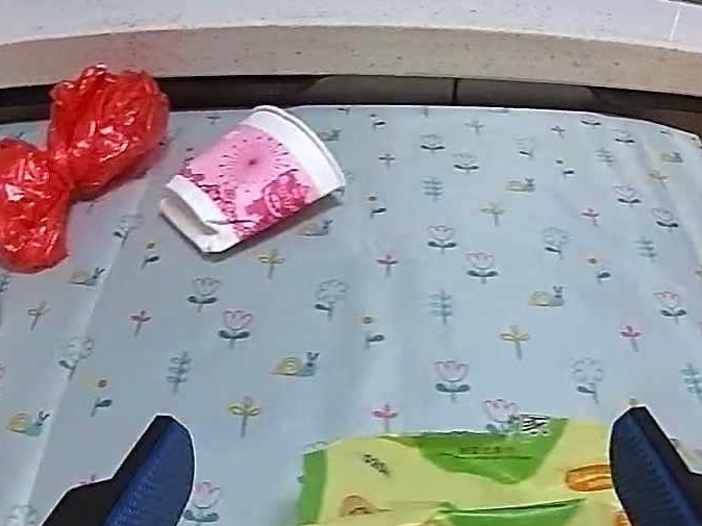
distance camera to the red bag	36.8 centimetres
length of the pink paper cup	9.5 centimetres
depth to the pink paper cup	35.7 centimetres
